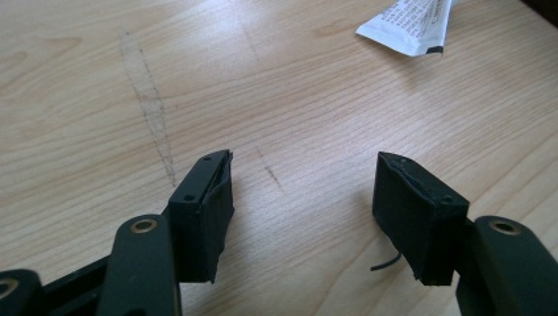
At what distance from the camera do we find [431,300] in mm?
98

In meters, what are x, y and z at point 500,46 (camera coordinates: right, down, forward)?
(0.114, -0.057, 0.146)

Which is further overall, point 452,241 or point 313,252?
point 313,252

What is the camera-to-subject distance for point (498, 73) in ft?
0.454

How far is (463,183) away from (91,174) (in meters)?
0.151

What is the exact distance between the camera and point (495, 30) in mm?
151

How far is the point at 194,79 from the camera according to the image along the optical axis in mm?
135

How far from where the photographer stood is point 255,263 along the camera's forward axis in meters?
0.102

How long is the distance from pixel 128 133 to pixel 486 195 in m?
0.150

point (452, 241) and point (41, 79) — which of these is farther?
point (41, 79)

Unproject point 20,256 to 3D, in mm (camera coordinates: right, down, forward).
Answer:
(-93, 35, 102)

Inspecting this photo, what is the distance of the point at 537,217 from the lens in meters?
0.110

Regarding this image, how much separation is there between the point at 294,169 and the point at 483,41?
0.123 m

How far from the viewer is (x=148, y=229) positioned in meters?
0.065

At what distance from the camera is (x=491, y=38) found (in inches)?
5.83

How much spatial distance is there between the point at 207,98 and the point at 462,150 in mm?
114

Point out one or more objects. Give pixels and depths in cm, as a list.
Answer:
- white sachet (409, 23): 14.0 cm
- desk (277, 104): 13.0 cm

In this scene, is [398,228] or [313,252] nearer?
[398,228]
